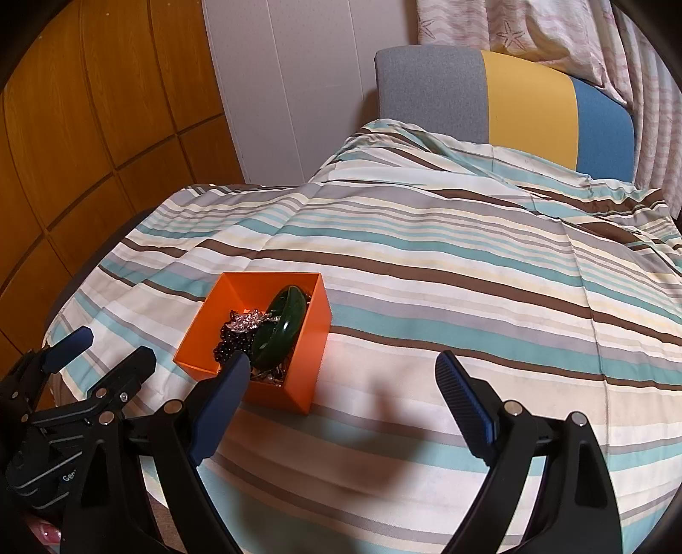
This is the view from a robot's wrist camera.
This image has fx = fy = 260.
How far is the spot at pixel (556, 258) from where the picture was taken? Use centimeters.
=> Approximately 25.8cm
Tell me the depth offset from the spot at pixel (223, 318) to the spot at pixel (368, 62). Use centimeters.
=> Approximately 61.0cm
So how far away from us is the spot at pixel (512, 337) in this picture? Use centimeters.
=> Approximately 20.1cm
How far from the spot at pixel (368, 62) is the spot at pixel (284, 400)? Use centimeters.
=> Approximately 126.5cm
